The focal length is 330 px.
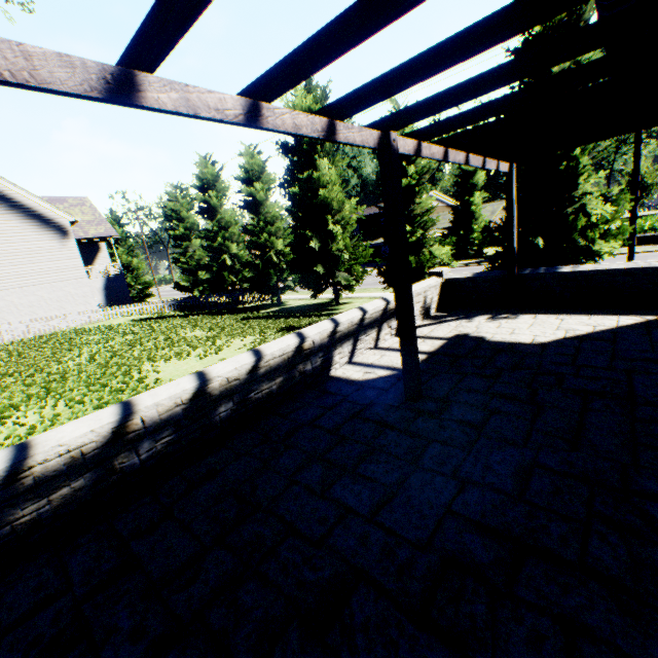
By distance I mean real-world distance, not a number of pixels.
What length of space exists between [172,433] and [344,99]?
3.63 metres

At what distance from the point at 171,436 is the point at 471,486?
2981mm

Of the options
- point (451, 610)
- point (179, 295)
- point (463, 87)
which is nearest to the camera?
point (451, 610)

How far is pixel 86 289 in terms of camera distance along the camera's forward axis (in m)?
20.2

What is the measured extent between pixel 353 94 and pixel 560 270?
20.3 feet

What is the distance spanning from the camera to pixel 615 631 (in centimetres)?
160

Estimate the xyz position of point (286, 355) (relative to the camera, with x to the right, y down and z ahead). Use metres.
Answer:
(-0.61, 0.37, 4.69)

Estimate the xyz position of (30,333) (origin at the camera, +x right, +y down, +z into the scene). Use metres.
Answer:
(-15.46, 0.24, 17.03)

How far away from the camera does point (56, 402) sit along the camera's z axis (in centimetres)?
626

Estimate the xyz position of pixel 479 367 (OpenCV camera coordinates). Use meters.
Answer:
(2.17, 0.56, 4.74)

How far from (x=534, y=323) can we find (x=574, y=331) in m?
0.78

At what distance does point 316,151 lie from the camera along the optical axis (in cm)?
1750

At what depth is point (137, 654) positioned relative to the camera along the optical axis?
1843 millimetres

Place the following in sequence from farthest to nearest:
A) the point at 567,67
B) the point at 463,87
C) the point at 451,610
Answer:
the point at 567,67, the point at 463,87, the point at 451,610

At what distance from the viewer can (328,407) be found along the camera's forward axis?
4.30 meters

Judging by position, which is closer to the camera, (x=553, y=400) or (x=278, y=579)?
(x=278, y=579)

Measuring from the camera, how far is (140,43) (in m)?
1.65

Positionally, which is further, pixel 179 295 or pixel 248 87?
pixel 179 295

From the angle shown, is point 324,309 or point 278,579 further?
point 324,309

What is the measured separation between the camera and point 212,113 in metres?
2.00

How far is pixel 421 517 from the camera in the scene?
242 cm

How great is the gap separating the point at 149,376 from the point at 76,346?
288 inches

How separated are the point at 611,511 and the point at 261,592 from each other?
238 centimetres
